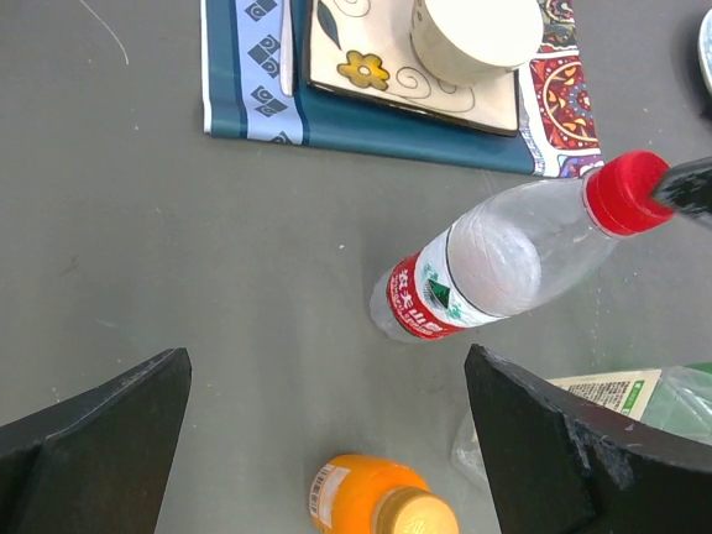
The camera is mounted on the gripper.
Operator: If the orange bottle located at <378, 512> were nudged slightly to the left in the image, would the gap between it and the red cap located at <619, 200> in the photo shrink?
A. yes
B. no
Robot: B. no
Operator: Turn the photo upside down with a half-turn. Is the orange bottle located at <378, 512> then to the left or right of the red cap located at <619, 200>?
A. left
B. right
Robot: B. right
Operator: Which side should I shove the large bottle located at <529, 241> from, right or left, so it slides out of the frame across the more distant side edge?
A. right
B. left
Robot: A. right
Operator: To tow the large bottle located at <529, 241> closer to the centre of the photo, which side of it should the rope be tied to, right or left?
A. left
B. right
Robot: A. left
